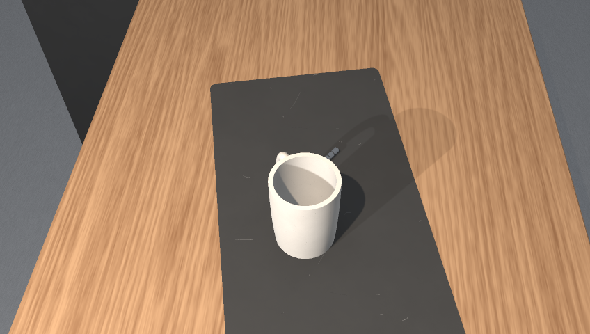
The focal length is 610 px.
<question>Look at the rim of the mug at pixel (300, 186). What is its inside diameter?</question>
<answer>0.061m.</answer>
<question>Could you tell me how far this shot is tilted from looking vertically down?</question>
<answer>40°.</answer>
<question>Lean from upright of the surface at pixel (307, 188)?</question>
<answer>2°.</answer>
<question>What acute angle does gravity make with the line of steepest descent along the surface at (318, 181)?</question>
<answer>1°.</answer>
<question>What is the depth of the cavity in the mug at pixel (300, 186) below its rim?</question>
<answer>0.088m.</answer>
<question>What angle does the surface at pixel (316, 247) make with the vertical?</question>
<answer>4°.</answer>
